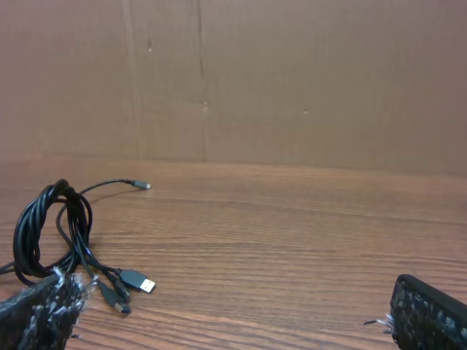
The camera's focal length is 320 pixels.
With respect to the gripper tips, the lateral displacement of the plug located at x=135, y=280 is 114 millimeters left.
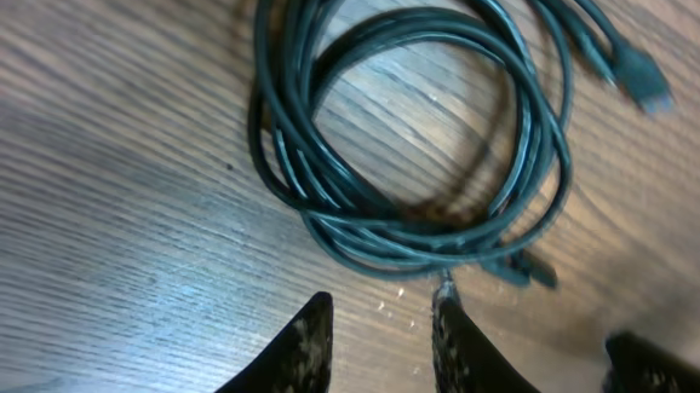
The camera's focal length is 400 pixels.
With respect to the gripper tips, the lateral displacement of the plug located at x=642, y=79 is 121 millimeters right.
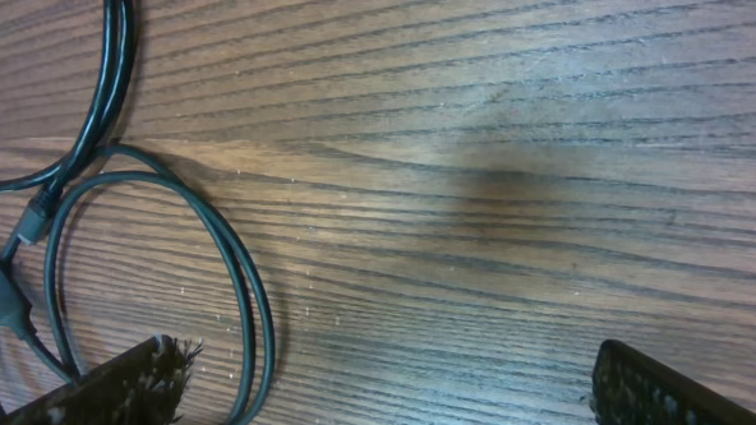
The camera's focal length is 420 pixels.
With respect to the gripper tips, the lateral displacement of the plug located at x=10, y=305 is 186 millimeters left.
